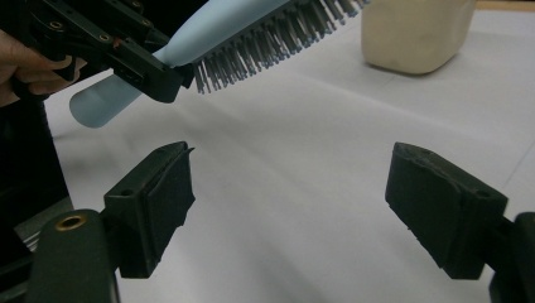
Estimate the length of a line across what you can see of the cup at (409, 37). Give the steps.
Real span ≈ 9.4 cm
Edges: (361, 37), (464, 37)
Apparent span = 464 − 361 = 103 px
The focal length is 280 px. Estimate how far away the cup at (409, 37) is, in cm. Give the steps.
Depth = focal length × real span ÷ apparent span = 280 × 9.4 ÷ 103 = 25.6 cm
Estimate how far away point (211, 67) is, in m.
0.166
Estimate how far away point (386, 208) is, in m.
0.168
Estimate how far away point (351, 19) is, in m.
0.411
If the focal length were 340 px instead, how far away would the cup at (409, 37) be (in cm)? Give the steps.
Depth = focal length × real span ÷ apparent span = 340 × 9.4 ÷ 103 = 31.0 cm
